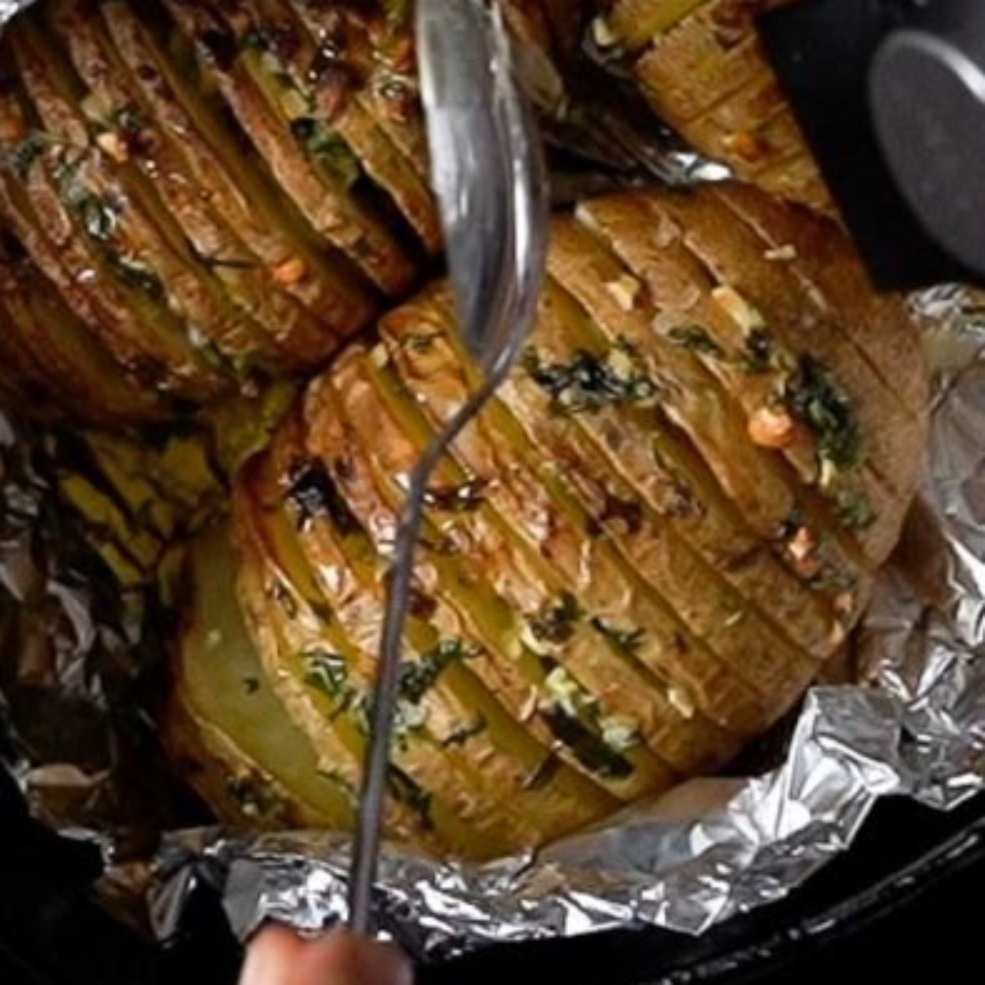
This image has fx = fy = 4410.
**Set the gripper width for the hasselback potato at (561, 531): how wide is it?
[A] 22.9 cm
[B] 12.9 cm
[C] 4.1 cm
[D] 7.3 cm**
[D]

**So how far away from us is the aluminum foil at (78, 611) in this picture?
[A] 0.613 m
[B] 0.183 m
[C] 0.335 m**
[A]

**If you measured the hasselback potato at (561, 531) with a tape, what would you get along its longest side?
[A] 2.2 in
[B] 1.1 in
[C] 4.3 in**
[C]

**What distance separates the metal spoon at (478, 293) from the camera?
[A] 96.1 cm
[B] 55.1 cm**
[B]

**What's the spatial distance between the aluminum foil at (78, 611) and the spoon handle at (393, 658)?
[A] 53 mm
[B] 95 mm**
[B]

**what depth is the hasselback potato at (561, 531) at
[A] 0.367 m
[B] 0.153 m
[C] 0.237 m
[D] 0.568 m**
[D]

